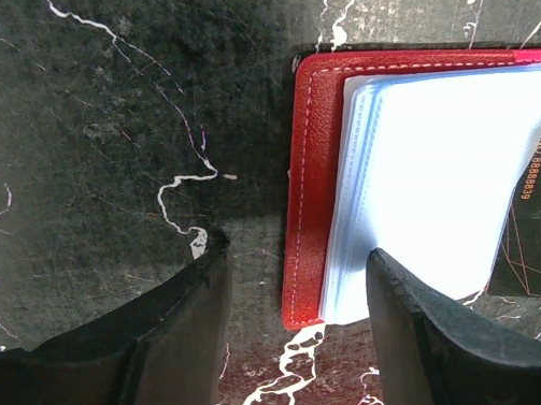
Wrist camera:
Q1. Is the surface at <84, 51> nearer than 60 mm to the camera or not? Write 1 for yes and 0 for no.
A1. 0

Q2. Give me the range from the camera to the surface at <116, 293>.
A2. I'd say 155 mm.

Q3. How far off is the surface at <83, 237> from whoever took this picture?
A3. Depth: 137 mm.

Q4. Need to know if the surface at <342, 81> is further from the camera than the surface at <9, 308>. Write 1 for yes and 0 for no.
A4. 0

Q5. How far apart are the surface at <83, 237> and the surface at <345, 41> in real space, point to point?
A5. I'd say 90 mm.

Q6. What's the depth to the surface at <300, 171>?
A6. 130 mm.

